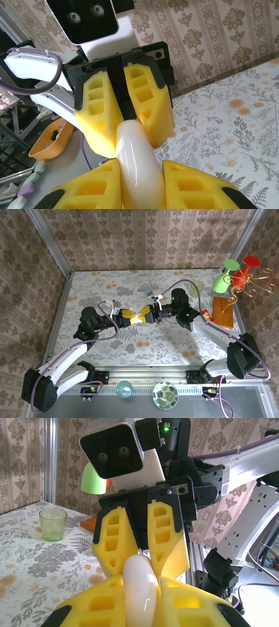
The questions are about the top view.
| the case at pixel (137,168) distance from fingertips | 2 centimeters. |
